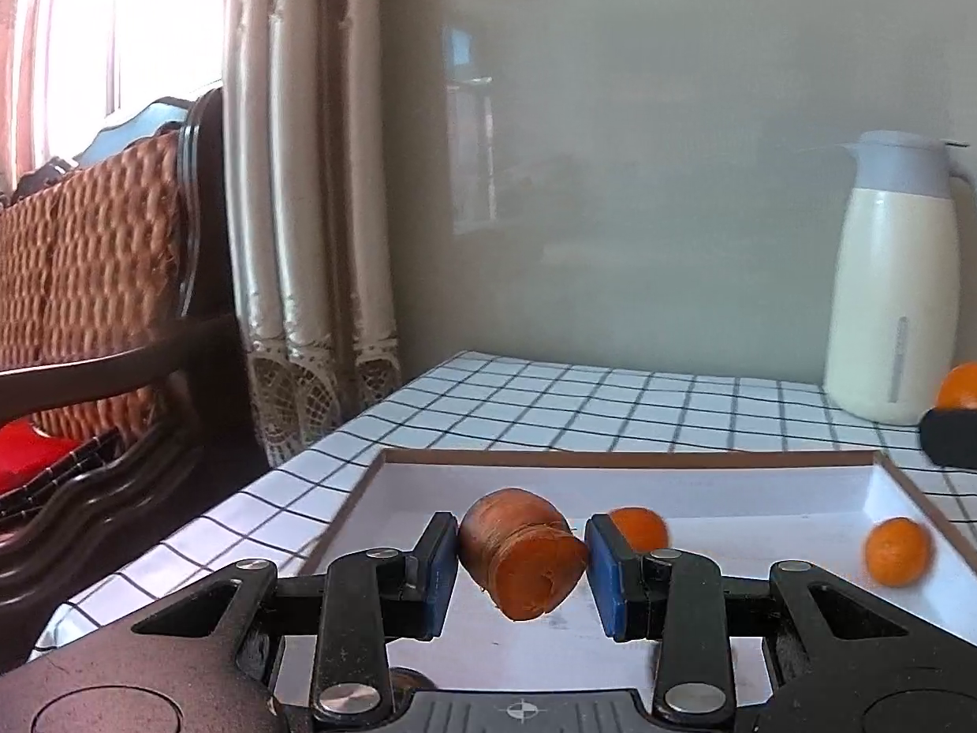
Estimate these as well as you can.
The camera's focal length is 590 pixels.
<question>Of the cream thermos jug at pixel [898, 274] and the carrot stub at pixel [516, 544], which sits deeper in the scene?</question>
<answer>The cream thermos jug</answer>
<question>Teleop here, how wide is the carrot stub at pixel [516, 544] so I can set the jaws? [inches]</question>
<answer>1.3 inches</answer>
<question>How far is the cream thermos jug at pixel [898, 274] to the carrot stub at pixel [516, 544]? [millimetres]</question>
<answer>469 millimetres</answer>
